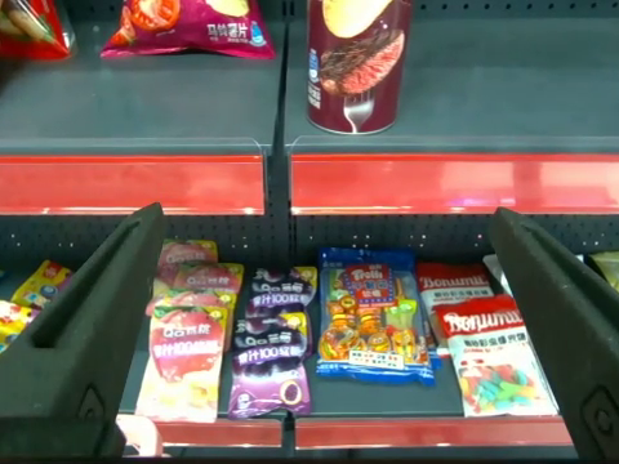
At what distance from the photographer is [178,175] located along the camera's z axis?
0.886ft

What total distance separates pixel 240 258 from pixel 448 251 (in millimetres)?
369

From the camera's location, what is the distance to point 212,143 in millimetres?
267

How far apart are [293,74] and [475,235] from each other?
497 millimetres

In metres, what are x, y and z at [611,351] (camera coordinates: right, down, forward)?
(0.055, 0.022, 0.076)

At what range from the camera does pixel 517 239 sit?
105 mm

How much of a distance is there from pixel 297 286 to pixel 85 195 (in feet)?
1.46

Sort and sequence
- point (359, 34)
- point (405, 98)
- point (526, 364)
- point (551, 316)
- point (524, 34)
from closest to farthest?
point (551, 316)
point (359, 34)
point (405, 98)
point (524, 34)
point (526, 364)

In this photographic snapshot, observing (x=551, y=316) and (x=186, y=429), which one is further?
(x=186, y=429)

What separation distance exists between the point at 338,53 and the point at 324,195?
0.287ft

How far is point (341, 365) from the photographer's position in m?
0.57

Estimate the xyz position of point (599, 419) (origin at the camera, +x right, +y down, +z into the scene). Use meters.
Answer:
(0.056, 0.036, 0.080)

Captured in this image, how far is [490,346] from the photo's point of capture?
0.59m

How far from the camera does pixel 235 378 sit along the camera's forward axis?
572 millimetres

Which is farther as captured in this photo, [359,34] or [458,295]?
[458,295]

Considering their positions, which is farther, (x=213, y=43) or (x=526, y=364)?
(x=526, y=364)

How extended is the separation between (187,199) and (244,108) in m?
0.09

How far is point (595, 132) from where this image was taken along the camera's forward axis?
11.17 inches

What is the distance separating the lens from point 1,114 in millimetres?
312

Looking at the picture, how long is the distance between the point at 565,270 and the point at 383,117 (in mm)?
203

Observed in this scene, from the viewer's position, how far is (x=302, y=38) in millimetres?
434

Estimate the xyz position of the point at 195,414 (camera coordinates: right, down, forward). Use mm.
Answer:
(-151, 242, 542)

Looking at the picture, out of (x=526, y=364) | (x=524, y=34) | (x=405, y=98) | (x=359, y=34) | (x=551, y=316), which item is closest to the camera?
(x=551, y=316)
